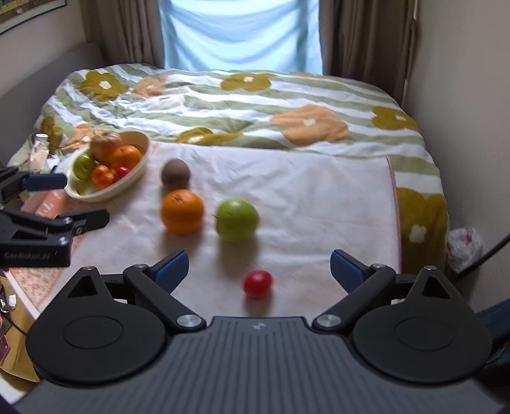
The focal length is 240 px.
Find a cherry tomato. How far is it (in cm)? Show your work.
Position in the image: (257, 283)
Edge pixels: (243, 282), (272, 287)
Apparent span = sqrt((272 - 243)^2 + (287 - 282)^2) = 29 px
Actual span: about 3.1 cm
Distance from the camera = focal length * actual span / apparent span = 240 * 3.1 / 29 = 25.7 cm
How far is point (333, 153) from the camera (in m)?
0.717
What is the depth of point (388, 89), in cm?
118.2
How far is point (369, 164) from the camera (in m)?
0.386
